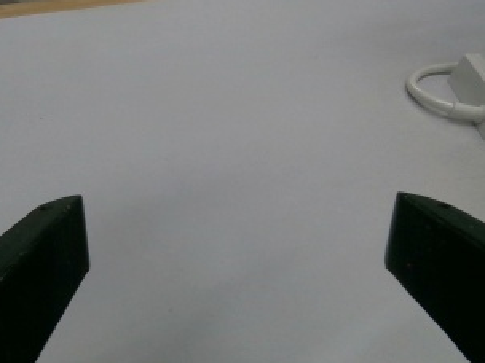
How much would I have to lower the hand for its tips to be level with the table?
0.059 m.
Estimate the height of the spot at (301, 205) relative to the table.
0.000 m.
